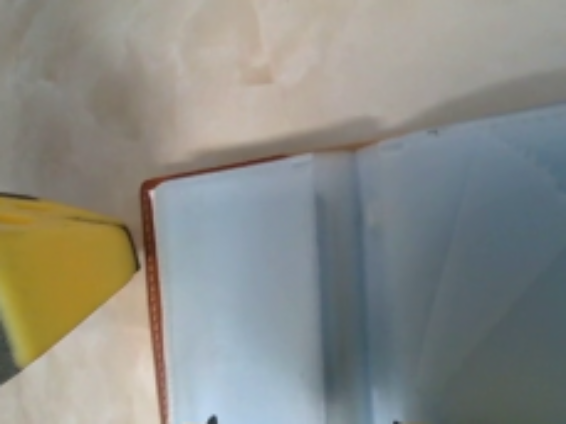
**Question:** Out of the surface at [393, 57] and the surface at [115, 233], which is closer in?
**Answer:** the surface at [393, 57]

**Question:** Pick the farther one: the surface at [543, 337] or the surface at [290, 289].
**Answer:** the surface at [290, 289]

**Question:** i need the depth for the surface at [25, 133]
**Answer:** 0.217m

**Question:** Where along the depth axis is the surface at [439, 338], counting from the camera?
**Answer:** 0.089m

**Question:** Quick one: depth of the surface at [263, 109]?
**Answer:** 0.129m

